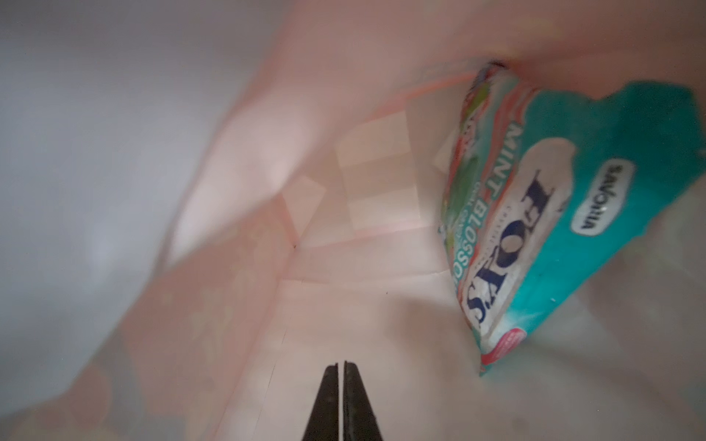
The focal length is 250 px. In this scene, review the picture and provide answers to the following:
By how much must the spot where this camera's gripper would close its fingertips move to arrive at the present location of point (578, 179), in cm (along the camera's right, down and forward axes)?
(8.8, -6.9, -0.3)

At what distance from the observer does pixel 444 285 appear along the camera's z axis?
0.202 metres

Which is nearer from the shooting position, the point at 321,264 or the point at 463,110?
the point at 463,110

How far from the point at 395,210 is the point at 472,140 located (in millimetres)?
110

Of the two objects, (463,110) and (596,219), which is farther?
(463,110)

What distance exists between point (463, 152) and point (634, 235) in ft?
0.286

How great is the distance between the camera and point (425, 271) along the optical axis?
214mm

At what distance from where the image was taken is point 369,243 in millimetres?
253

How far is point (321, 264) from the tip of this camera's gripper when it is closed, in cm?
15.9

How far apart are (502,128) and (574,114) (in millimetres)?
32

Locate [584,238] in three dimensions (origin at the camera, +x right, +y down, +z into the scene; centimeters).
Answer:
(9.5, 0.2, 9.7)

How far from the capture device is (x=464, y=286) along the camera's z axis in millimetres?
150

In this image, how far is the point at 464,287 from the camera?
0.492 ft

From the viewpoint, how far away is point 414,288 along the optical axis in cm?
20.8

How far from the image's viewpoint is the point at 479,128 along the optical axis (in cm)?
14.0

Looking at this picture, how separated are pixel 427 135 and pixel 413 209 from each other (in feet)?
0.217

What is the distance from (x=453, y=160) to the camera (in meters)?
0.176

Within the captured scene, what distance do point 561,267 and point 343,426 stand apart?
106 millimetres

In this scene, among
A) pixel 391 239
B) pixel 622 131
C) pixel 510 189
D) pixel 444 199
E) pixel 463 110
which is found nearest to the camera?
pixel 622 131

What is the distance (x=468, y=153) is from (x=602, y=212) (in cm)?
7.2

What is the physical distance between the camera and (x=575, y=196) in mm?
94

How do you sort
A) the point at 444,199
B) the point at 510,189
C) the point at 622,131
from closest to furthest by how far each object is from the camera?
the point at 622,131, the point at 510,189, the point at 444,199

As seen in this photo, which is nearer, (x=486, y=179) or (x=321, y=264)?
(x=486, y=179)

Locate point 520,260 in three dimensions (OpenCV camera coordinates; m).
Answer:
(0.082, 0.012, 0.114)

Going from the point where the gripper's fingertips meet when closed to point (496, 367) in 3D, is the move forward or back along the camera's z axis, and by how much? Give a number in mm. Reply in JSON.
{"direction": "forward", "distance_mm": 61}

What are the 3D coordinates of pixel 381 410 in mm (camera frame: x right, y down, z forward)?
(25, 106, 158)

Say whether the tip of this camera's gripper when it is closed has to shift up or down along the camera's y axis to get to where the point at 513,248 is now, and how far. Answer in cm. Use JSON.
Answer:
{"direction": "up", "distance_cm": 4.3}
